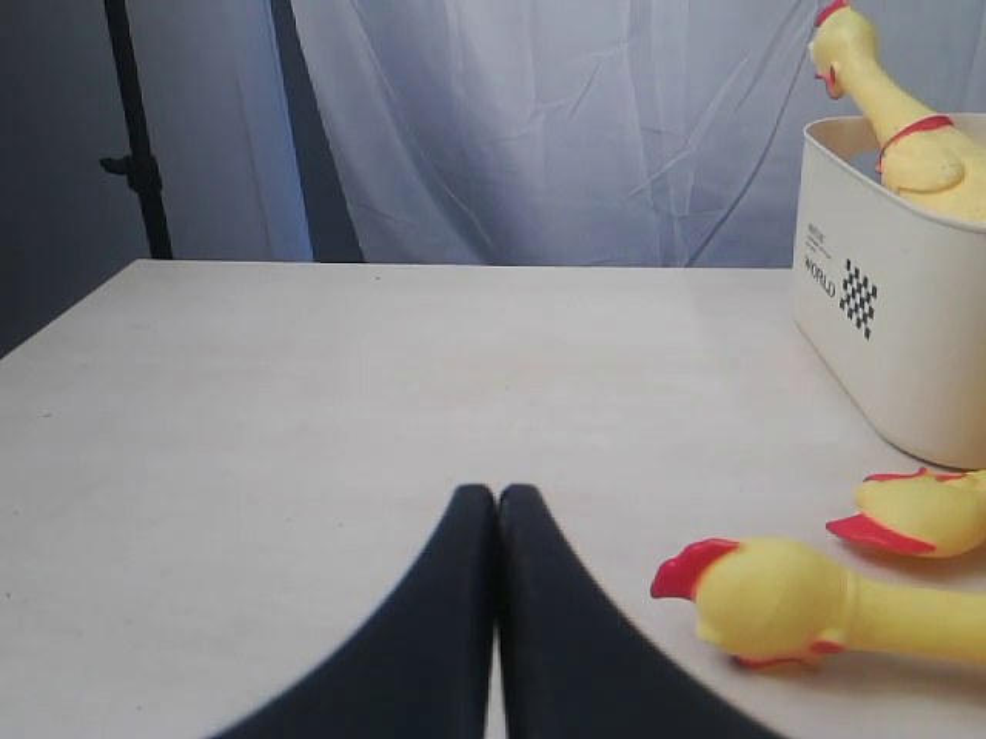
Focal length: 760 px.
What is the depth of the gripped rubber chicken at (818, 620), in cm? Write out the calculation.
Physical size ≈ 4.5 cm
Endpoints: (818, 551), (818, 664)
Apparent size = 664 − 551 = 113 px
Distance from the camera = focal length × physical size / apparent size = 760 × 4.5 / 113 = 30.3 cm
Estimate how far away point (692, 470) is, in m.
0.435
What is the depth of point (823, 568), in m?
0.298
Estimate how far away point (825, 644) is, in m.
0.297
